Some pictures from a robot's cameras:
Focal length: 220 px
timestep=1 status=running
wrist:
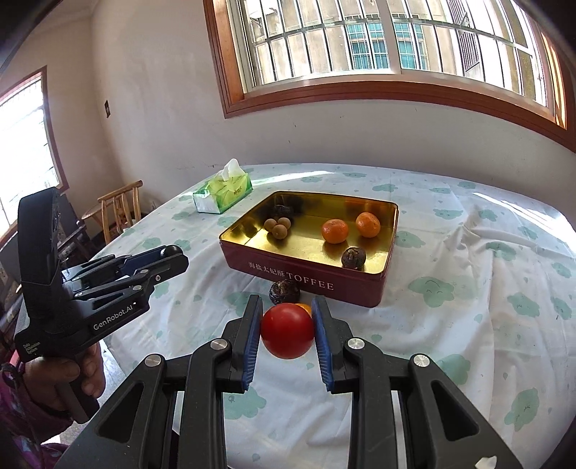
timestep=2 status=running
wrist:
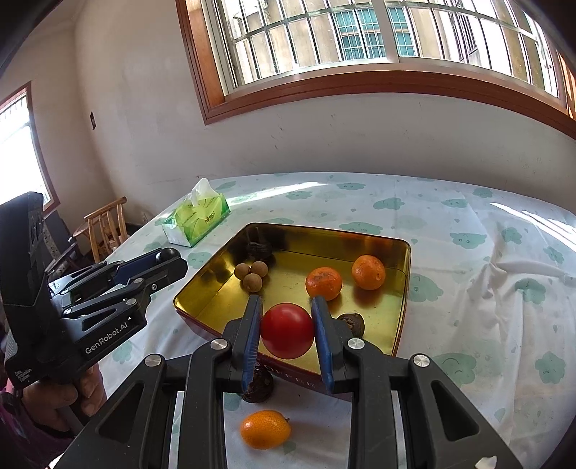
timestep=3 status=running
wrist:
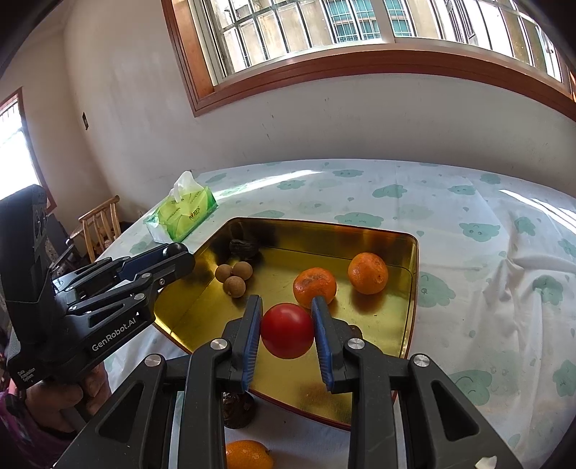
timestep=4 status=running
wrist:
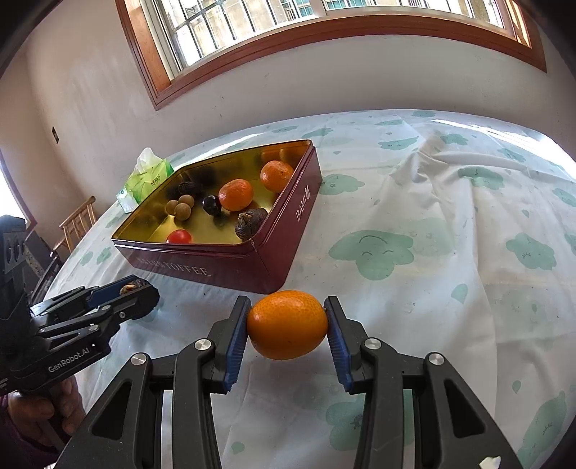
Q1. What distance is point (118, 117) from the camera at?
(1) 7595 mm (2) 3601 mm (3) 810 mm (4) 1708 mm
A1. 3

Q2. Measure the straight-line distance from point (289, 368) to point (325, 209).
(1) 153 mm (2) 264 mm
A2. 1

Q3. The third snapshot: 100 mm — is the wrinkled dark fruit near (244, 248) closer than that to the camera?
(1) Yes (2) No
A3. 2

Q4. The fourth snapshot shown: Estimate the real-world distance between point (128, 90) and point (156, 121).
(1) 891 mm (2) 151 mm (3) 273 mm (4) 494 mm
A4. 3

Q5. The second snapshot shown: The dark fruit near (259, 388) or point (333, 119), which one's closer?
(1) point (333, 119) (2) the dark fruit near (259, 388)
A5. 2

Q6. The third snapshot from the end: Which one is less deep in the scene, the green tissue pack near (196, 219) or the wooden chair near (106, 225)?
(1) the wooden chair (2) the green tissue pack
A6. 2

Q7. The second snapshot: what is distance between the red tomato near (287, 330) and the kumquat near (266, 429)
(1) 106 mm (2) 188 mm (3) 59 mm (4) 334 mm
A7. 1

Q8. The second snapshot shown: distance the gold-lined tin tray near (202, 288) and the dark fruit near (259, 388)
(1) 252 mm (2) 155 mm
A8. 2

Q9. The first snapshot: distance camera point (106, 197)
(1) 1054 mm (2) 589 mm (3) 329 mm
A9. 1

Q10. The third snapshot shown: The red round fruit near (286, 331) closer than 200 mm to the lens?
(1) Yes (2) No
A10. 1

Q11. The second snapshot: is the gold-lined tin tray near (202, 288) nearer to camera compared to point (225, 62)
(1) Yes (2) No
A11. 1

